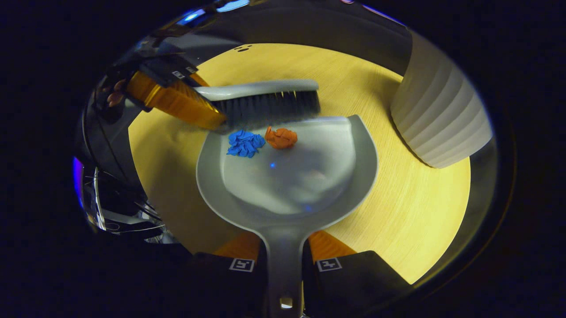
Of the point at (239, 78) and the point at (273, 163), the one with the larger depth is the point at (239, 78).
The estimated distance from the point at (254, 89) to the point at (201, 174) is 12.6 cm.
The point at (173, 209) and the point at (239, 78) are 35.9 cm apart.
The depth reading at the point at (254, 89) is 13.9 cm.
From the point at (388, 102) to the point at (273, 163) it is 27.1 cm.
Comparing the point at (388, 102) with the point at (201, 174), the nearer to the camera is the point at (201, 174).
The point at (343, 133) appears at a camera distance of 17.4 cm.
